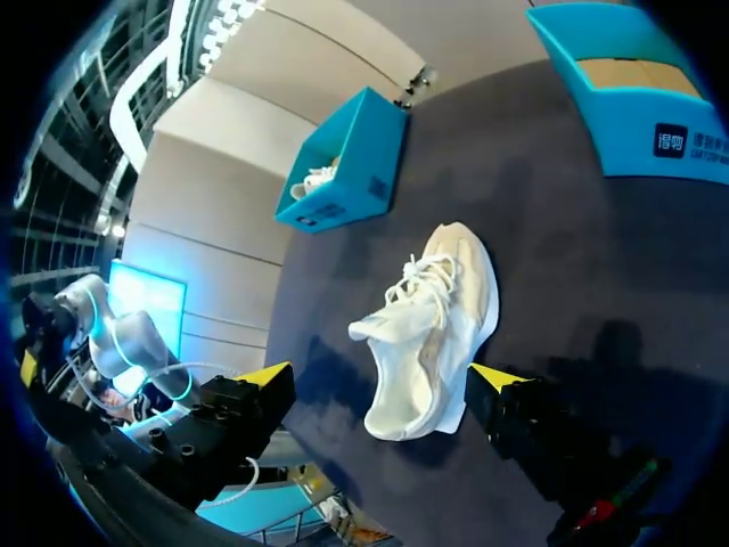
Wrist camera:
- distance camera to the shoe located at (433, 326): 8.9in.
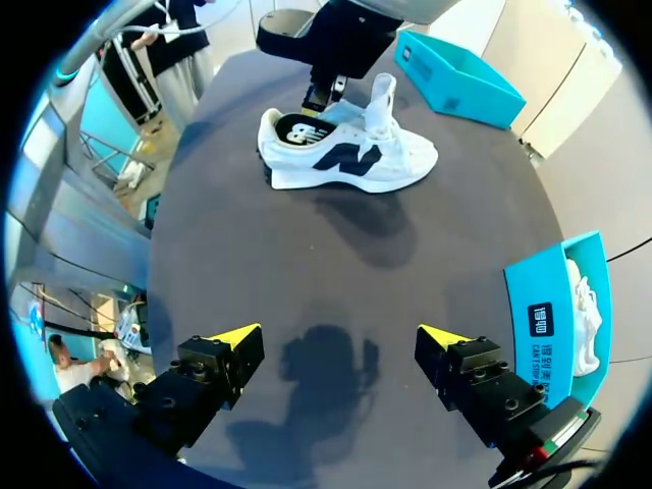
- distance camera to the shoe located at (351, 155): 10.9in.
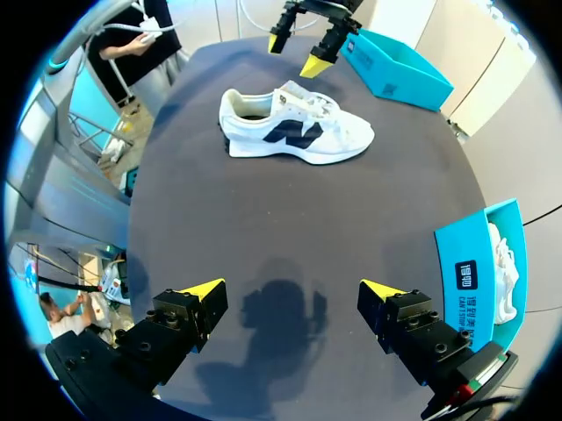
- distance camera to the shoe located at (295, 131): 10.7in.
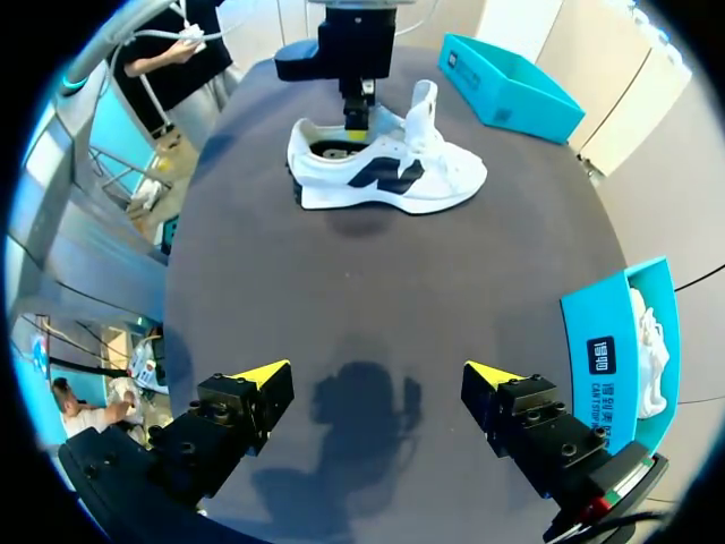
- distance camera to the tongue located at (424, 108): 7.7in.
